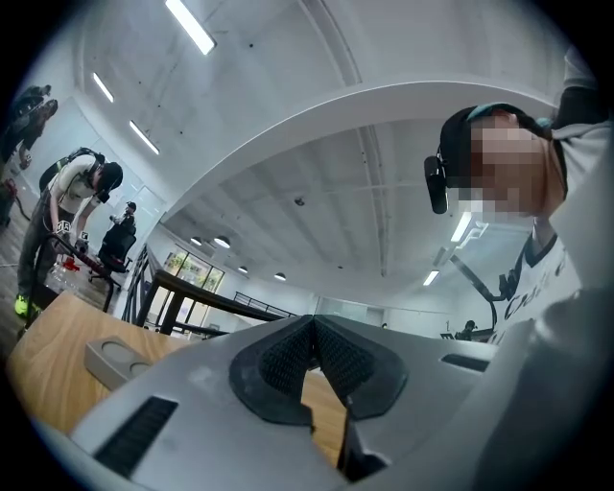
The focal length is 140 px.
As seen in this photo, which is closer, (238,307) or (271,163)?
(238,307)

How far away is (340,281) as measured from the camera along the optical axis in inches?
221.48

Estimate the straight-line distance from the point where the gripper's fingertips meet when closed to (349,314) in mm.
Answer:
6318

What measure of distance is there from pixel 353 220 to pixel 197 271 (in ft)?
23.666

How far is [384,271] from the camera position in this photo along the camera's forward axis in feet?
16.184

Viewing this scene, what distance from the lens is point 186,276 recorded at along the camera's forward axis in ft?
17.755

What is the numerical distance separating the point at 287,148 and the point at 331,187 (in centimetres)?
203.1

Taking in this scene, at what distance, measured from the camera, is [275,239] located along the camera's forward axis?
5298 mm

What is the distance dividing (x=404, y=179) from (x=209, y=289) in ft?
28.059

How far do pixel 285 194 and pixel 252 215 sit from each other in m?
1.653

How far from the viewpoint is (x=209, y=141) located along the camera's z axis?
2.457m

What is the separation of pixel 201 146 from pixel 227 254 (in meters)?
5.124

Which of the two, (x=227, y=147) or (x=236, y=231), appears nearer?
(x=227, y=147)

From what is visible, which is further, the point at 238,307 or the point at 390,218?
the point at 390,218

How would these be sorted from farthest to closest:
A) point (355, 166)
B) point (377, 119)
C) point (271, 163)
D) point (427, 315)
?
point (427, 315), point (271, 163), point (355, 166), point (377, 119)

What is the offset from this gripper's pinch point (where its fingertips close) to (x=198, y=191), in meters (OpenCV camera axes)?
(-1.802, -0.916, 1.793)

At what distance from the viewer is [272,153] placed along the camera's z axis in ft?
3.573

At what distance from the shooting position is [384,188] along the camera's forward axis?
8.008ft

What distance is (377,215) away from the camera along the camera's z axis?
3040mm

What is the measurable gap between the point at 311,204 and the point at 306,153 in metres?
1.275

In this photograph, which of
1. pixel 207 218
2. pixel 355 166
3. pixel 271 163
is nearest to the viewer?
pixel 355 166

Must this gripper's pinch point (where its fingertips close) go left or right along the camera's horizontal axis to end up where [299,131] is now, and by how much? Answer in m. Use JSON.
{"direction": "left", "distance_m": 0.080}

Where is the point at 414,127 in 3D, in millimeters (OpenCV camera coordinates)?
(1460, -1644, 1402)

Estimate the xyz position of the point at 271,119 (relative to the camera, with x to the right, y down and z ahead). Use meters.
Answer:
(-0.655, -2.119, 1.936)

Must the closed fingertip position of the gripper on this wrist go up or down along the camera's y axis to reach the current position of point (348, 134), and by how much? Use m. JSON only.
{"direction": "up", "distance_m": 1.775}

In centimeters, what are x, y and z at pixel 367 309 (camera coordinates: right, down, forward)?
(237.4, 264.5, 540.2)

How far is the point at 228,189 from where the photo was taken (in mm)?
3753
